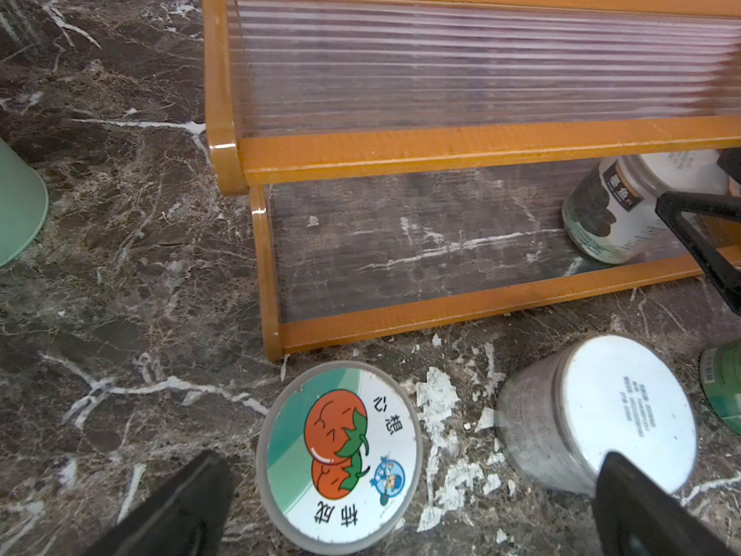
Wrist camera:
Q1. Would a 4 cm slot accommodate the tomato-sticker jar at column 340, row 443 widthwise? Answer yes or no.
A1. No.

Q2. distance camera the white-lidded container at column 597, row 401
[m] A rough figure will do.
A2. 0.22

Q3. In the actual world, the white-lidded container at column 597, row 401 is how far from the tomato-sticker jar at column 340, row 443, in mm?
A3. 144

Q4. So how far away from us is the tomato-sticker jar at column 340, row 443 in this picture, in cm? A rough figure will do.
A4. 19

